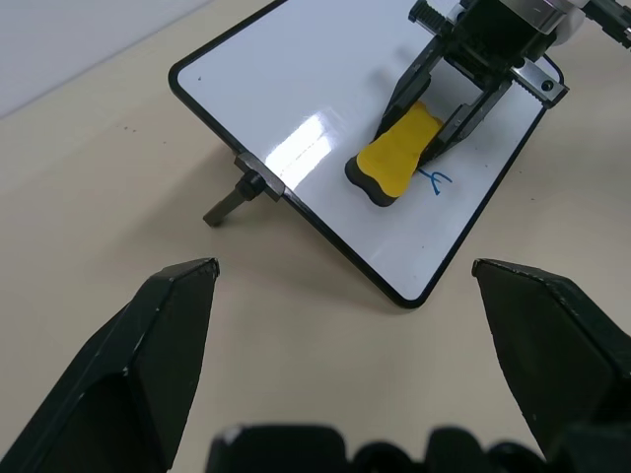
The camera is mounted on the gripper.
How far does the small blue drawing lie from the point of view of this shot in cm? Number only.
26.1

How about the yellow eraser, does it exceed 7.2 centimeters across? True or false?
false

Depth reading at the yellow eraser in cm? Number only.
23.4

